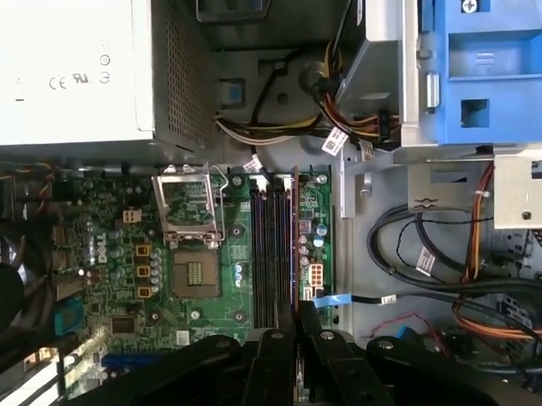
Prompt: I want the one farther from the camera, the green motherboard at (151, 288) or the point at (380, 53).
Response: Probably the green motherboard at (151, 288).

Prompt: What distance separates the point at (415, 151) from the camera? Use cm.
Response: About 14.8 cm.

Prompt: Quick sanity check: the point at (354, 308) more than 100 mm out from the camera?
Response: Yes.

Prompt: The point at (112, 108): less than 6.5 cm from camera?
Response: No.

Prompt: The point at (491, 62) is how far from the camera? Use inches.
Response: About 5.2 in from the camera.

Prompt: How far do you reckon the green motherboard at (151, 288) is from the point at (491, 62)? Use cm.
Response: Around 28.2 cm.

